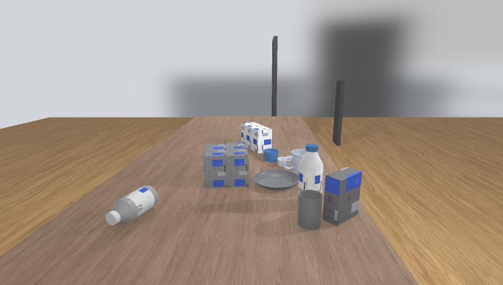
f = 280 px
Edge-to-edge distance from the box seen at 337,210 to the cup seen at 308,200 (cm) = 1.3
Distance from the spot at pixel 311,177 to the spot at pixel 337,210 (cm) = 10.1
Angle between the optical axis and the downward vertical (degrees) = 75
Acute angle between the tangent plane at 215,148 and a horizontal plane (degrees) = 0
